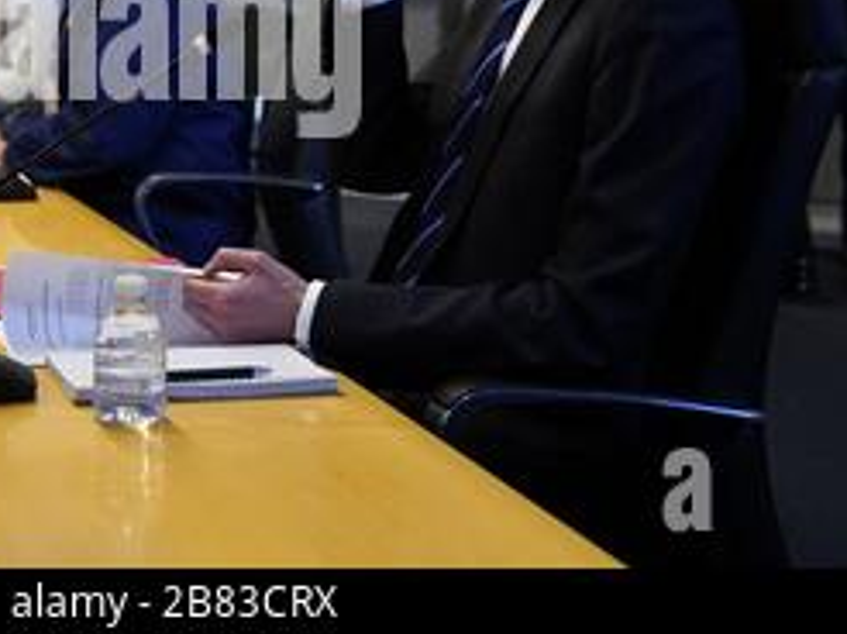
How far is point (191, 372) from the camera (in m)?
1.46
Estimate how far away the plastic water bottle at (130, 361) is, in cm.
137.2
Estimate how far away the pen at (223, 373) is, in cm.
146.2
